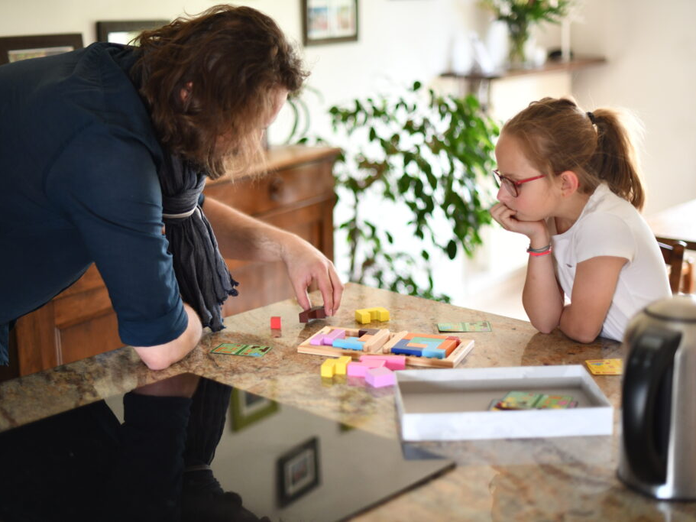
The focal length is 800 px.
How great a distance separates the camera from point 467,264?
4835mm

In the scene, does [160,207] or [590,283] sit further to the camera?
[590,283]

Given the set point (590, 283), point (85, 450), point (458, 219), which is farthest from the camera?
point (458, 219)

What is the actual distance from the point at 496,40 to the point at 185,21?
3.39 metres

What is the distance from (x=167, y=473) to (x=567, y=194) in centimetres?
108

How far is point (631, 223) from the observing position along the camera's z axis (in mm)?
1652

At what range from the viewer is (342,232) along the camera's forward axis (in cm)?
399

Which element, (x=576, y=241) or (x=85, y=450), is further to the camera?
(x=576, y=241)

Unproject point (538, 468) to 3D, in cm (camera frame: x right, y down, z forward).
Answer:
(25, 28, 107)

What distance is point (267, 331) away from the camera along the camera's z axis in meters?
1.64

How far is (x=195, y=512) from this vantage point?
1.00m

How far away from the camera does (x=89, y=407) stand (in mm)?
1319

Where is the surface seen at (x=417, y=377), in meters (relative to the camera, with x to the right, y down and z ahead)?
(0.11, 0.19, 1.28)

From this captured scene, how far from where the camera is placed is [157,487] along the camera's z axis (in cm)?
107

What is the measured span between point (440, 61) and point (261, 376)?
3304 millimetres

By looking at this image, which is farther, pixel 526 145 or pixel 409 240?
pixel 409 240

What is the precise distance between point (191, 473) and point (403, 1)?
133 inches

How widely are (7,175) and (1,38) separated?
1361 millimetres

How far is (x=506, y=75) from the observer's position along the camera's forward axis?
14.2 ft

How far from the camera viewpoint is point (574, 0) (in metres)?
4.95

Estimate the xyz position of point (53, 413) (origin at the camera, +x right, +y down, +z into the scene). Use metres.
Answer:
(-0.48, 0.25, 1.31)

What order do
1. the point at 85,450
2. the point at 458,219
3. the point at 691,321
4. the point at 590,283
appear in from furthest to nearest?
the point at 458,219, the point at 590,283, the point at 85,450, the point at 691,321

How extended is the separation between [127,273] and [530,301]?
84 cm
